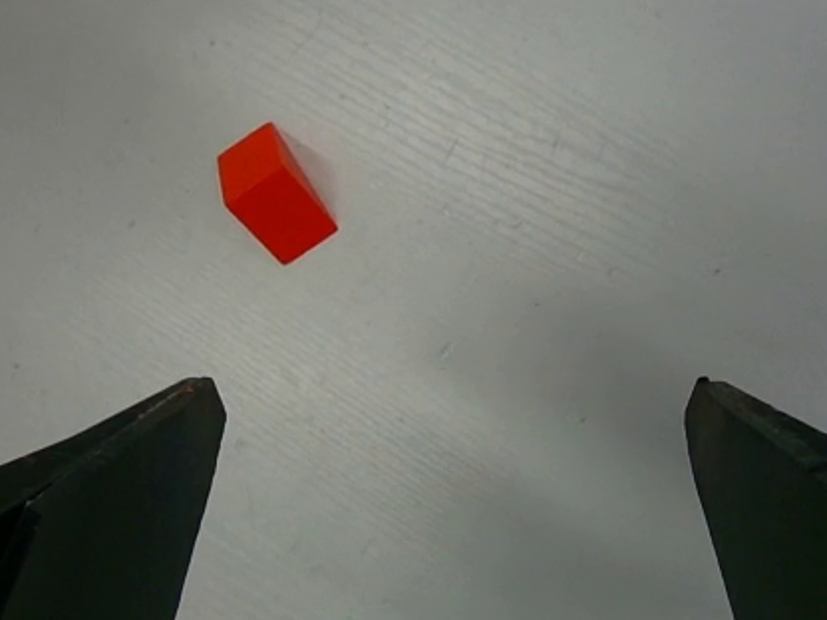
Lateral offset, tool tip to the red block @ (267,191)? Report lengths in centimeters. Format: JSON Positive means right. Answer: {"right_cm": -6.2}
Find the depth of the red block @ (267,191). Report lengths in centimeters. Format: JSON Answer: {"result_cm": 26.7}
